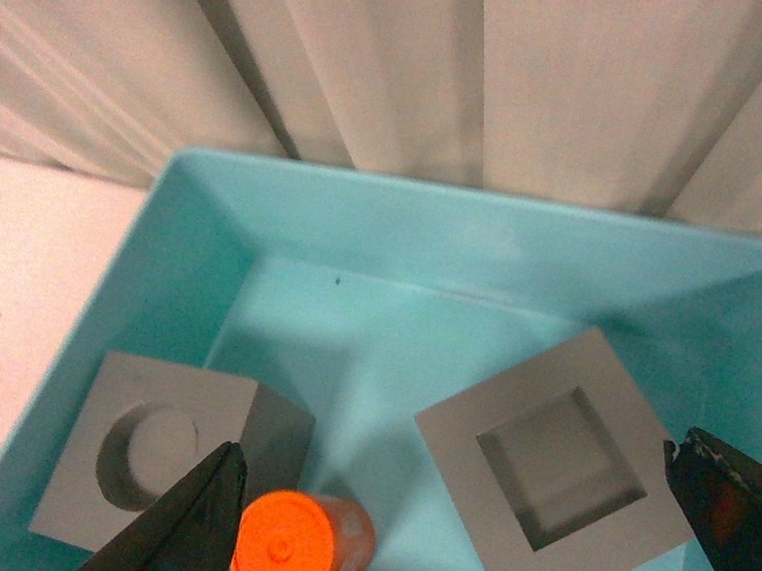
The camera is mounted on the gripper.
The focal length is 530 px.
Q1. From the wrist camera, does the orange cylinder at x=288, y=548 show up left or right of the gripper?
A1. Left

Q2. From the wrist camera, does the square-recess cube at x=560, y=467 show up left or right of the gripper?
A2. Right

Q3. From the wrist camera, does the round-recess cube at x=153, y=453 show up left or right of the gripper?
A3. Left

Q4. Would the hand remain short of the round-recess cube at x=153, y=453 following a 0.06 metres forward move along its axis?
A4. Yep

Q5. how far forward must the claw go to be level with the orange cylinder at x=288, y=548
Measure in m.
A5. 0.066 metres

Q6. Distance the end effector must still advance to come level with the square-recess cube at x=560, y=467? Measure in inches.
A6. 3.3 inches

